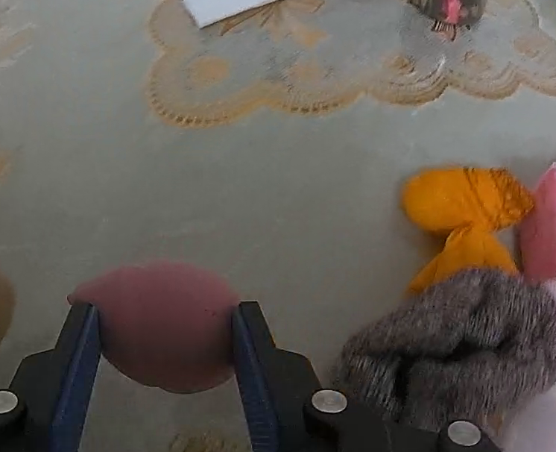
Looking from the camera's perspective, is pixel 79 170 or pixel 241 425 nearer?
pixel 241 425

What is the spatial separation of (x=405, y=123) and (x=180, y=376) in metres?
0.186

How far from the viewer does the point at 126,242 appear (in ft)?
0.694

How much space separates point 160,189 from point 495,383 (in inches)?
6.90

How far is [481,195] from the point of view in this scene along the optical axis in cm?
19.3

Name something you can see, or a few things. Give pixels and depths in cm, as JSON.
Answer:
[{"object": "mauve makeup sponge", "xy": [163, 329], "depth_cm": 11.5}]

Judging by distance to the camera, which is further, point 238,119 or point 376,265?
point 238,119

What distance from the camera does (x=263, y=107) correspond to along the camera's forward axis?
249mm

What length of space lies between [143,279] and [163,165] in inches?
4.90

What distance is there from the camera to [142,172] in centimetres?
22.9

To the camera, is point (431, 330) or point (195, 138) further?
point (195, 138)

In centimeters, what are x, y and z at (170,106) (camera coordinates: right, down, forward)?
(-6.0, -6.8, 24.9)

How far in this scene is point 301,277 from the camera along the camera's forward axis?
0.676 ft

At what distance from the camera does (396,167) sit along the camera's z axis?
0.232 meters

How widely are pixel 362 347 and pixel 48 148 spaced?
0.666 feet

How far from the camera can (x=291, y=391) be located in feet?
0.290

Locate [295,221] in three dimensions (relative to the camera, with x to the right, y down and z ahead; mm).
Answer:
(8, -2, 218)

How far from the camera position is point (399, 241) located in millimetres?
214
